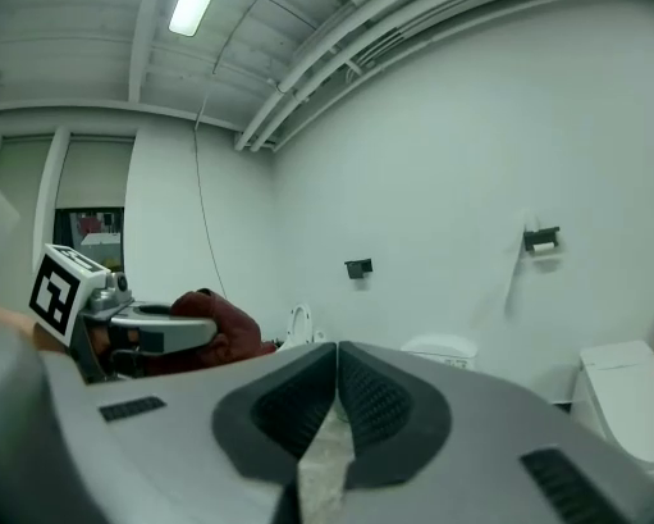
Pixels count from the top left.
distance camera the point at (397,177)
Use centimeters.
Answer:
117.3 centimeters
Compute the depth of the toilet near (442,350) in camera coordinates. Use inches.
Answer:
31.3 inches
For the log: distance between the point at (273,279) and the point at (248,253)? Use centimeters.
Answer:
39.8 centimeters
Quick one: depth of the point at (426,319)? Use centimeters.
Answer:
115.0 centimeters
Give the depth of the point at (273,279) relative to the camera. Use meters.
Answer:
2.116 meters
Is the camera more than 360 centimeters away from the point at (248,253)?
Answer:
No
